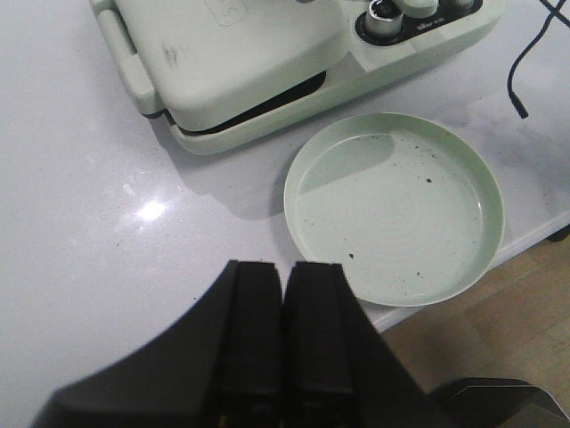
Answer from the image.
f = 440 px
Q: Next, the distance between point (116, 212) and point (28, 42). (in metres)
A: 0.259 m.
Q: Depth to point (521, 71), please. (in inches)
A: 18.1 in.
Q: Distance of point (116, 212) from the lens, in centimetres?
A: 39.7 cm.
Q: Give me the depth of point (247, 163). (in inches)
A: 16.5 in.
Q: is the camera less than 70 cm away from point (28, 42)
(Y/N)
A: Y.
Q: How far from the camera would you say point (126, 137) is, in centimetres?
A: 43.6 cm.
